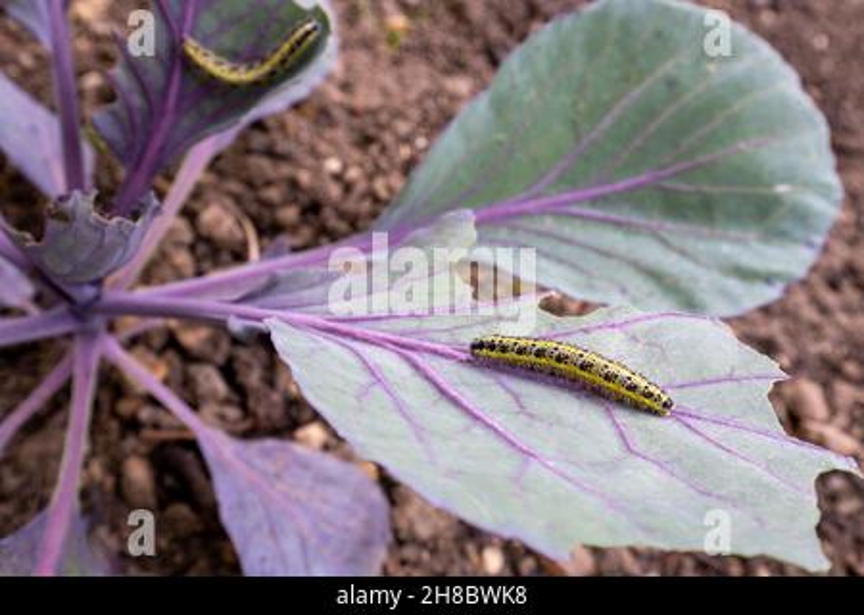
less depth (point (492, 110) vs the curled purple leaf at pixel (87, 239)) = The curled purple leaf at pixel (87, 239)
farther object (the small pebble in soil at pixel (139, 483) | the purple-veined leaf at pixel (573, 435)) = The small pebble in soil
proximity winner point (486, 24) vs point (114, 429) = Point (114, 429)
